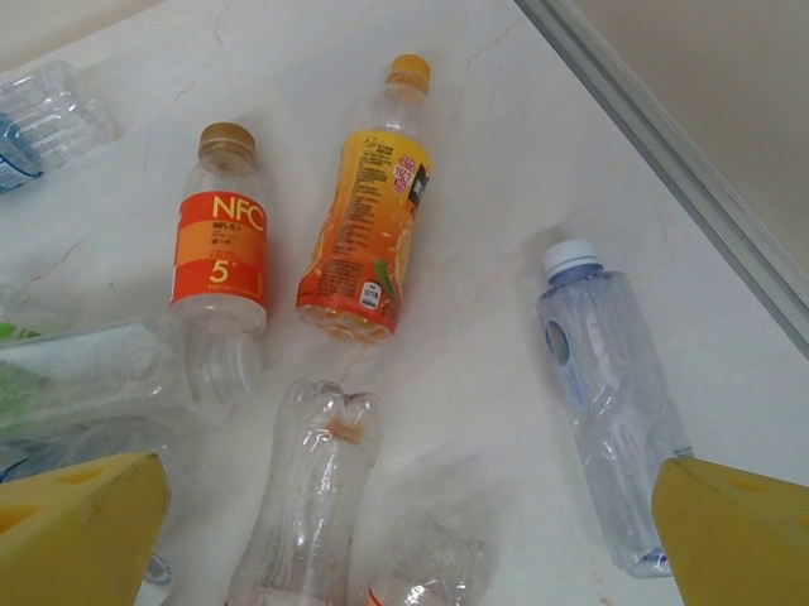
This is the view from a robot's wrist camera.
farther from the fingertips — the NFC bottle at column 220, row 246 or the crushed bottle at column 310, row 493? Format: JSON Answer: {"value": "NFC bottle"}
If the orange bottle at column 367, row 221 were picked up and set down at the NFC bottle at column 220, row 246, which way would it have moved across the image: left or right? Format: JSON Answer: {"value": "left"}
With respect to the picture, does the crushed bottle at column 310, row 493 head down or up to reach the orange bottle at column 367, row 221? Format: JSON Answer: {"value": "up"}
